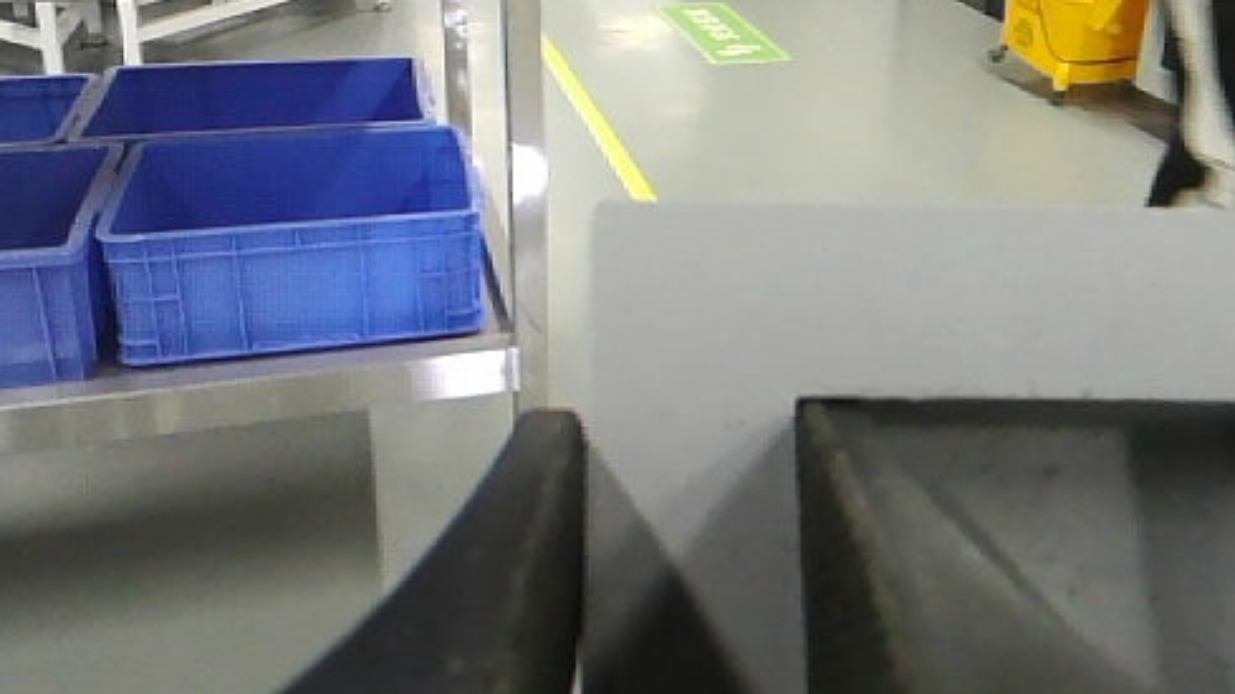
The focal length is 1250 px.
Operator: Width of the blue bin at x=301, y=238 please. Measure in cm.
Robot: Approx. 40.2 cm
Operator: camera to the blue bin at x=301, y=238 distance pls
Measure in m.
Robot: Approx. 1.422 m
